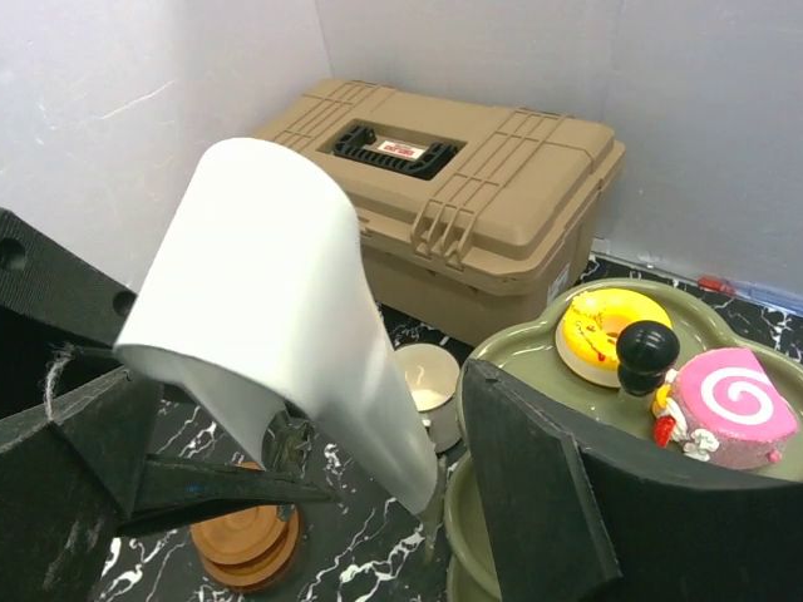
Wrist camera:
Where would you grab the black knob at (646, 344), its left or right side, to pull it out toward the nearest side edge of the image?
right
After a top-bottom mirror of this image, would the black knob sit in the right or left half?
right
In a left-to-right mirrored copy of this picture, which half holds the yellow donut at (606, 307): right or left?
left
